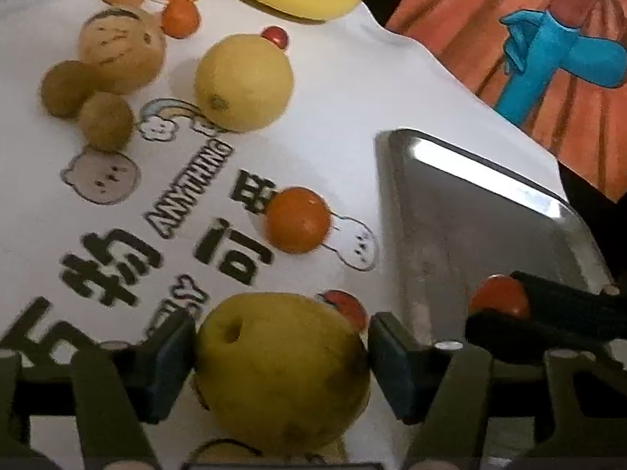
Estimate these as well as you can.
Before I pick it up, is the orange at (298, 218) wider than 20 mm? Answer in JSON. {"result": true}
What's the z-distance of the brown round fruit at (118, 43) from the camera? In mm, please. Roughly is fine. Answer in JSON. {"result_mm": 251}
